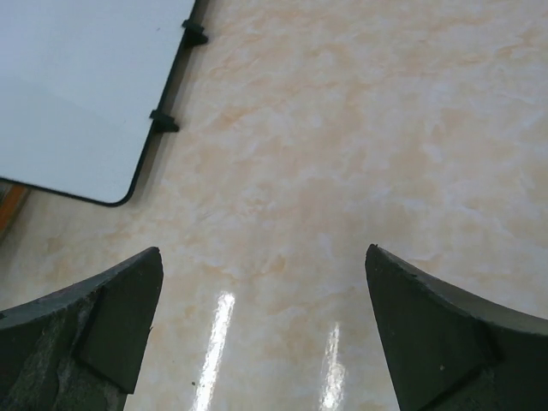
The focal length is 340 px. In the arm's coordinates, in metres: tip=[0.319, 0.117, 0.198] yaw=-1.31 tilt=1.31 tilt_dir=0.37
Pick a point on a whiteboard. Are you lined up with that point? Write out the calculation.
Whiteboard: pixel (86, 63)
Where the gripper would land if lowered straight down: (343, 307)
Error right in the image ≈ -0.295 m
Error up in the image ≈ 0.312 m
Image right, in the arm's axes = (cos(yaw), sin(yaw)) = (cos(-1.31), sin(-1.31)) = (0.258, -0.966)
Image up, in the arm's axes = (-sin(yaw), cos(yaw)) = (0.966, 0.258)
Move = error right × image right + error up × image up = -0.295 × (0.258, -0.966) + 0.312 × (0.966, 0.258) = (0.225, 0.365) m
New position = tip + move = (0.319, 0.117) + (0.225, 0.365) = (0.544, 0.482) m
Length of the move = √(0.225² + 0.365²) = 0.429 m
Lined up (within 0.02 m)? 0.429 ≥ 0.02, so no
